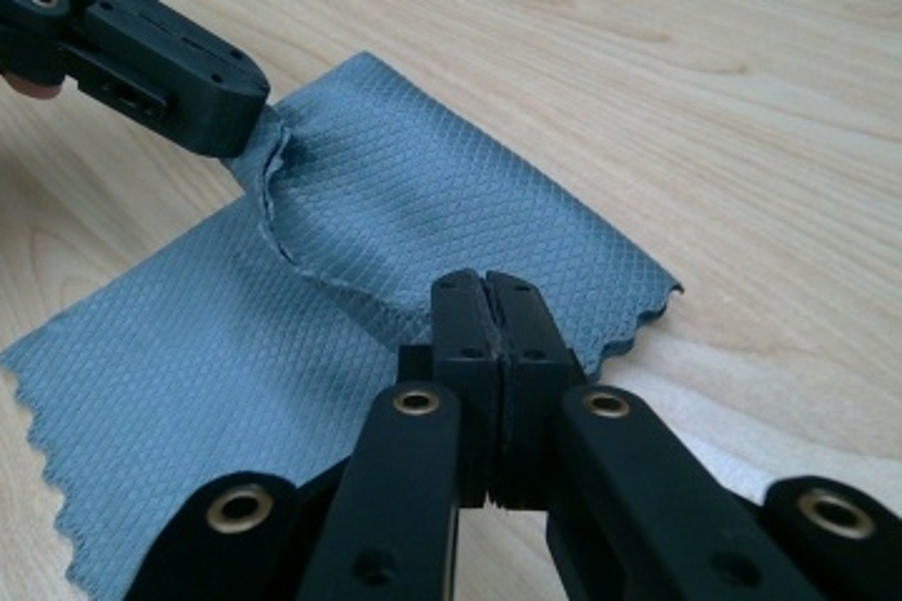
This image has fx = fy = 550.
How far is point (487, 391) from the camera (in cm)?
7.7
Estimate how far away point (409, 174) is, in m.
0.14
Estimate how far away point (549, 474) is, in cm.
7.7
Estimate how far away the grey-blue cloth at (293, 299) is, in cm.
14.7
